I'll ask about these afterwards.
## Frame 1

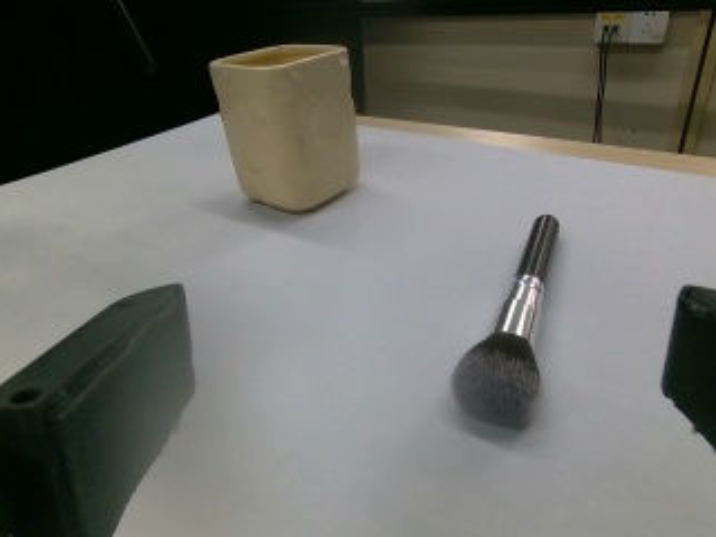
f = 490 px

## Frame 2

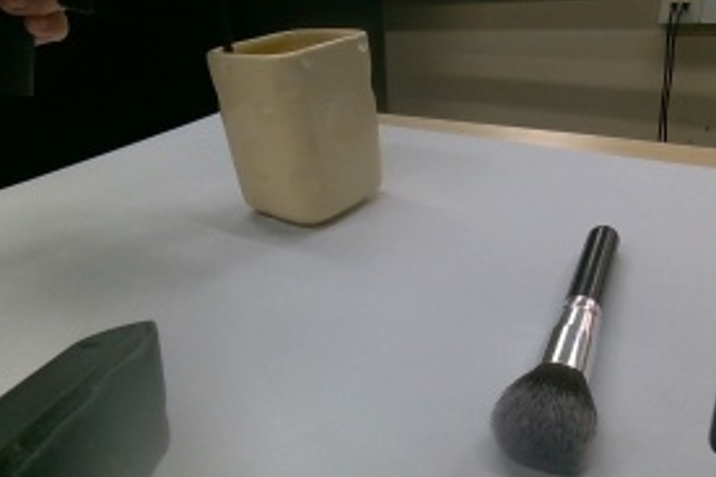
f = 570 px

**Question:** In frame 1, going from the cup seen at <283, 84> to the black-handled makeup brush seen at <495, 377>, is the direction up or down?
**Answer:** down

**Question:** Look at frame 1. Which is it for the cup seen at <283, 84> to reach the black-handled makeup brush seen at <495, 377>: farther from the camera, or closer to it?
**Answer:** closer

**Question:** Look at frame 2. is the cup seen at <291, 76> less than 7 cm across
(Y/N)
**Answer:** N

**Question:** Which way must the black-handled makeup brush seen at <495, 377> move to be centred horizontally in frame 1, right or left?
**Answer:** left

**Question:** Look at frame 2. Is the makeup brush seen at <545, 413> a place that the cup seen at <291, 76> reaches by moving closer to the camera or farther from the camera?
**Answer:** closer

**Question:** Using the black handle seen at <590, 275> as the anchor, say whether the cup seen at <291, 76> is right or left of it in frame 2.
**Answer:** left

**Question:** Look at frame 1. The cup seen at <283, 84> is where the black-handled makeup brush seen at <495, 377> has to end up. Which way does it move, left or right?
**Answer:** left

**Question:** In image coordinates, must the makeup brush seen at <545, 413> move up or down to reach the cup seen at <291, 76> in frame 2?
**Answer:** up

